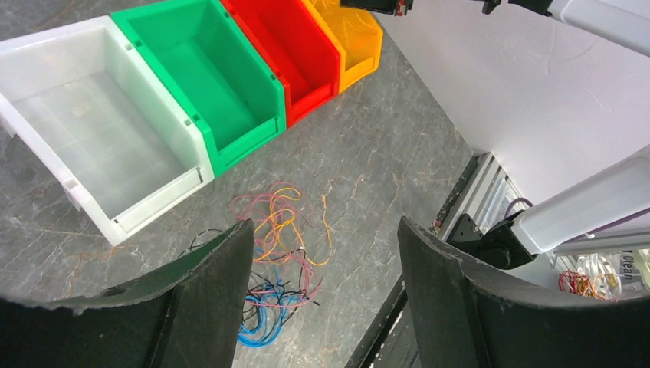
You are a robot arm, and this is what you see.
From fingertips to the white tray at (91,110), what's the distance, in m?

0.340 meters.

